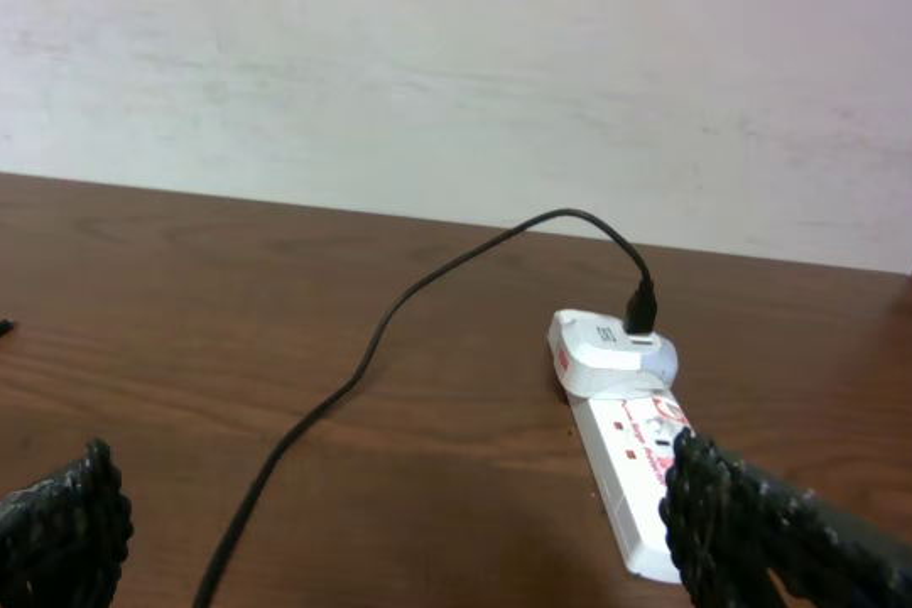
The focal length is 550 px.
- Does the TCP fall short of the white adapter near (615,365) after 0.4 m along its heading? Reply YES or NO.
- NO.
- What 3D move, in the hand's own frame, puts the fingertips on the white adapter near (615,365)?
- Right: 0.134 m / down: 0.098 m / forward: 0.209 m.
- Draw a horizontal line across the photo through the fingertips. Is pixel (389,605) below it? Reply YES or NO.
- YES.
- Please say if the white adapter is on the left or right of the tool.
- Right.
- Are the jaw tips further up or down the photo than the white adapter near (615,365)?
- Down.
